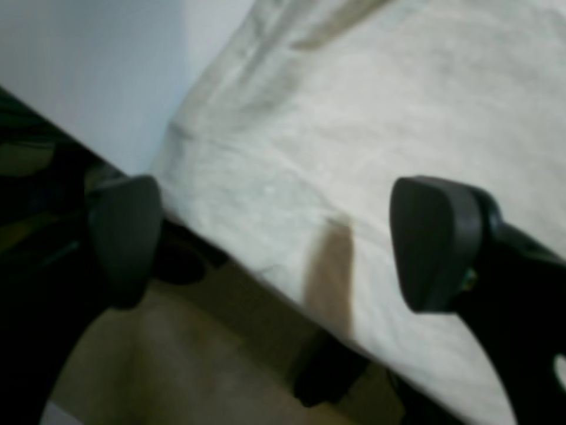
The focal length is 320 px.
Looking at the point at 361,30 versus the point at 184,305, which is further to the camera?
the point at 184,305

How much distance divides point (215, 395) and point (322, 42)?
43.03 inches

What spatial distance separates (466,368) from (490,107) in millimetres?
126

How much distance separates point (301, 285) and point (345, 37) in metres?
0.12

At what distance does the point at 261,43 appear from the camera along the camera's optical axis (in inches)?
6.05

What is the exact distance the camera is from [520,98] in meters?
0.14

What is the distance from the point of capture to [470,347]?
0.16 meters

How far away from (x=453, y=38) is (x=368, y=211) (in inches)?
3.38

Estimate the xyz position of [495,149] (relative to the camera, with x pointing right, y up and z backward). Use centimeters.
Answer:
(9.7, 2.9, -14.7)

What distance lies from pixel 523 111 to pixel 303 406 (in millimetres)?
1034

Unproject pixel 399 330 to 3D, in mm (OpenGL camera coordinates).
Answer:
(59, -60, -162)

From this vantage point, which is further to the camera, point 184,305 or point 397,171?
point 184,305

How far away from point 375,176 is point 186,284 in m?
0.93

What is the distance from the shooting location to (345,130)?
0.508ft

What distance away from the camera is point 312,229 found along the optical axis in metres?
0.16

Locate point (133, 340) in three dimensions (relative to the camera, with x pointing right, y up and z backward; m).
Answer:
(-0.486, -0.415, -1.029)

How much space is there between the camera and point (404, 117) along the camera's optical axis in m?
0.15

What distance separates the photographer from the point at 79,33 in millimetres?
164

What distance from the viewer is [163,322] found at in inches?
39.76

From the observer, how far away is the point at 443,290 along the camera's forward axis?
0.240 feet

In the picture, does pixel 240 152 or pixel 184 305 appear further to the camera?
pixel 184 305
